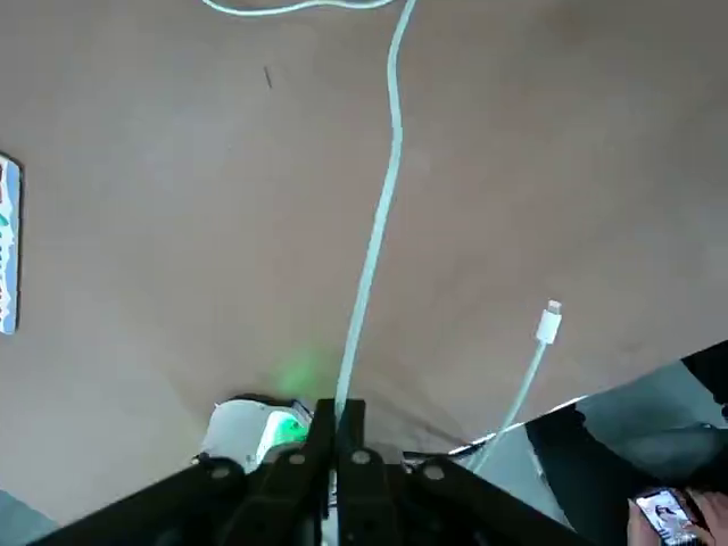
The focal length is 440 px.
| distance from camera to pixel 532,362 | 0.532 m. |
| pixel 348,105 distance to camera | 0.424 m. |
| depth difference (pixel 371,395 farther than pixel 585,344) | 0.101 m. |
